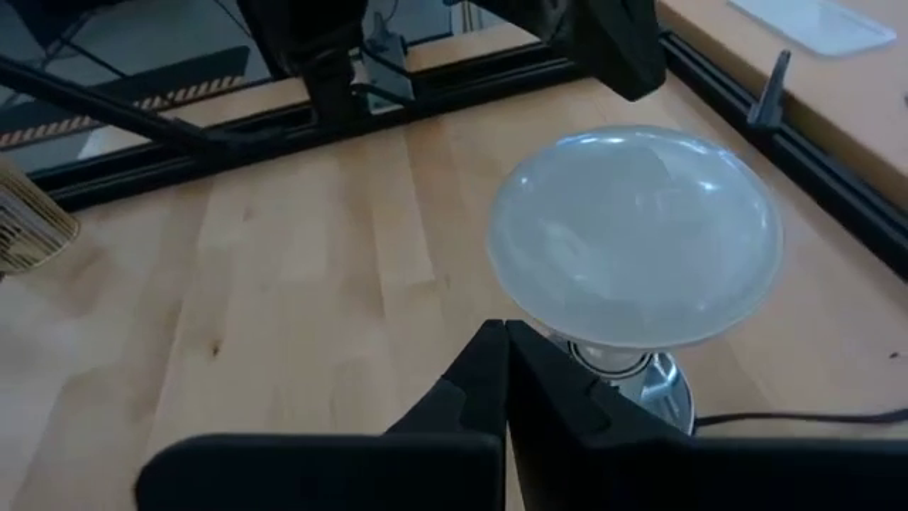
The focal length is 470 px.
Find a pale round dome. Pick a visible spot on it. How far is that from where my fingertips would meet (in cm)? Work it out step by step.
Where the fingertips would meet: at (503, 336), depth ≈ 10.9 cm
Pale round dome: at (634, 239), depth ≈ 15.1 cm
Ahead = object depth - fingertip depth = 15.1 - 10.9 = 4.2 cm
Right of the fingertips ≈ 4.7 cm
Down from the fingertips ≈ -2.5 cm
Total distance = √(ahead² + right² + down²) = √(4.2² + 4.7² + (-2.5)²) = 6.8 cm
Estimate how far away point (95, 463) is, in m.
0.304
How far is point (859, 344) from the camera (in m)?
0.277
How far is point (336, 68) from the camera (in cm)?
47.6
